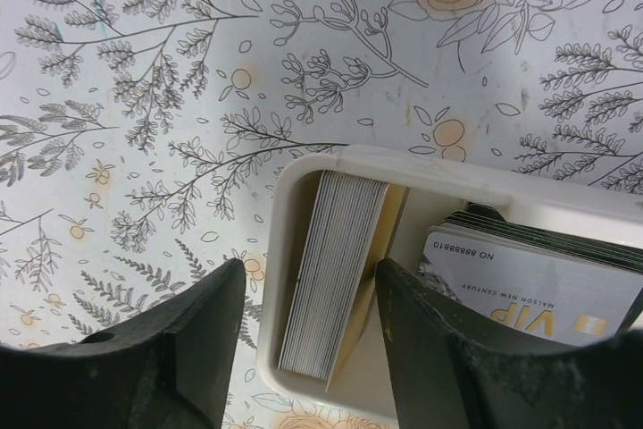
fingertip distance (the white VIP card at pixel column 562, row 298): 10.5 cm
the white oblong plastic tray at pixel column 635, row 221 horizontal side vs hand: right
